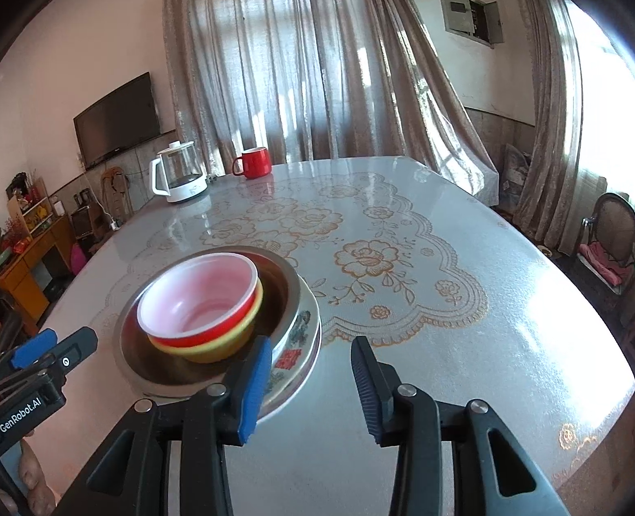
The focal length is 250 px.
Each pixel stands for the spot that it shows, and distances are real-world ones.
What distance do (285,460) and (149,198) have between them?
2418 millimetres

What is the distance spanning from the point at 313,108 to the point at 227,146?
701 millimetres

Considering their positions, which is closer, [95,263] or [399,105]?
[95,263]

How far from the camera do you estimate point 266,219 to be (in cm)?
47.1

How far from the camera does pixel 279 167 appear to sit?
803 millimetres

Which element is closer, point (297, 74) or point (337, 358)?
point (337, 358)

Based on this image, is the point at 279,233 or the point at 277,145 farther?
the point at 277,145

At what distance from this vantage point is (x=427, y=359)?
0.20 metres

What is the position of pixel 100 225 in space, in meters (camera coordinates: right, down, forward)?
(-2.106, -0.367, 1.751)

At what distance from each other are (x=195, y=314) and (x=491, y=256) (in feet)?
1.33

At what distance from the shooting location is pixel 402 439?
0.06m

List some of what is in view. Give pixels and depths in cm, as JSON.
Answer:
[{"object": "yellow bowl", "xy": [231, 337], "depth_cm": 16.4}]

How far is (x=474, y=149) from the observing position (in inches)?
60.67

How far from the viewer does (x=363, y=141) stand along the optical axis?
5.535 feet

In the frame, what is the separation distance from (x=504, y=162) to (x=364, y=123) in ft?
5.30

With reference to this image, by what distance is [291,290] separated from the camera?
0.19 meters

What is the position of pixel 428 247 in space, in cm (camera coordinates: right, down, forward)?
(16.6, -1.8, 35.0)

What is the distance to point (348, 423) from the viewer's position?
16.1cm
